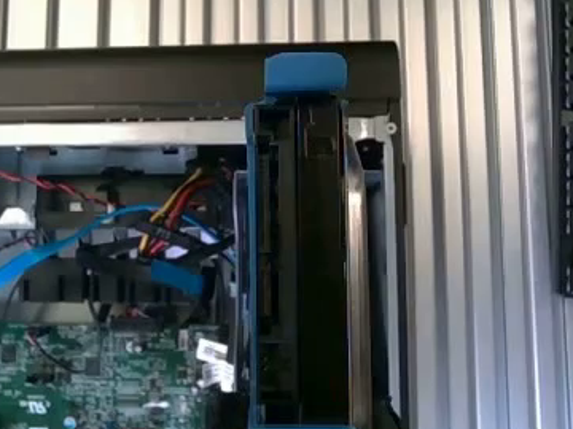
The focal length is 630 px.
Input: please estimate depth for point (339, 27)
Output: about 45.6 centimetres
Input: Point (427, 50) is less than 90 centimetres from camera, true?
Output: yes
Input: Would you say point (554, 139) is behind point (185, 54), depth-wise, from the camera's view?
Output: yes
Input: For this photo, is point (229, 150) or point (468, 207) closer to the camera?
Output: point (229, 150)
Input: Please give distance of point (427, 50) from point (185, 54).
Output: about 23.1 centimetres
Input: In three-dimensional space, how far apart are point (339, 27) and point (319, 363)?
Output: about 37.4 centimetres
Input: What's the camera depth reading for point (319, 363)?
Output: about 12.2 centimetres
